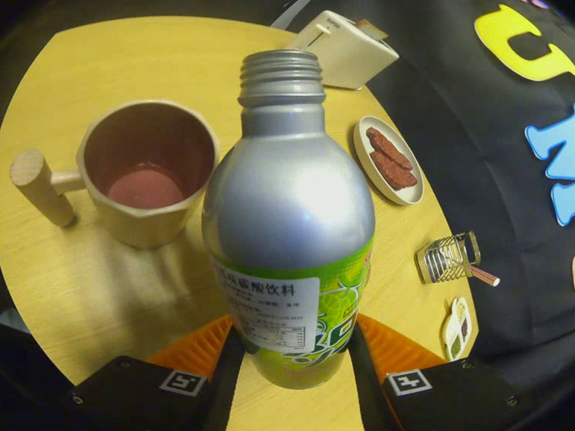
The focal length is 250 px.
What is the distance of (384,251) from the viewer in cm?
35.5

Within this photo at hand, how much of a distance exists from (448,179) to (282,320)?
688mm

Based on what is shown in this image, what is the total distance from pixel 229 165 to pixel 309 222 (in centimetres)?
3.3

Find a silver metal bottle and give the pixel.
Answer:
(288, 203)

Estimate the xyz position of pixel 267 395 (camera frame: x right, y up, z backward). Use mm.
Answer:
(-25, -220, -196)

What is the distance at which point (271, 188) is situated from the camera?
69 mm

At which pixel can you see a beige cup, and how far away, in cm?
(146, 173), 20.1 cm

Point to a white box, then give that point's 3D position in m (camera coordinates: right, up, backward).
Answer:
(343, 48), at (0.091, 0.332, -0.325)

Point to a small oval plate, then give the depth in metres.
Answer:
(389, 159), 0.428 metres

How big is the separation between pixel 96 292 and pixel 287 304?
20.2cm

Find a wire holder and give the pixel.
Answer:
(449, 256)

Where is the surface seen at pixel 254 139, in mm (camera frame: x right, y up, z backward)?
(-11, 28, -76)

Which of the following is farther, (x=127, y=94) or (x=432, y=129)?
(x=432, y=129)

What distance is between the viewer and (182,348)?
3.81 inches

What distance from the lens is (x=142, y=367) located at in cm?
6.6

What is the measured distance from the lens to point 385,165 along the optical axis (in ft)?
1.350

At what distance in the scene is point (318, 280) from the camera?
7.5cm

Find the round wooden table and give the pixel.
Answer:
(59, 279)

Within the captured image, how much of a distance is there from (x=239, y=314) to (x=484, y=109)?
2.411ft

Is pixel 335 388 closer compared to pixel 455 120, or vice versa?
pixel 335 388

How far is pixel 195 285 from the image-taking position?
0.713ft

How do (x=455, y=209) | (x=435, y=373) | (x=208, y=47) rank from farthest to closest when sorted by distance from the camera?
(x=455, y=209), (x=208, y=47), (x=435, y=373)

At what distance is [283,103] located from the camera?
7.0cm
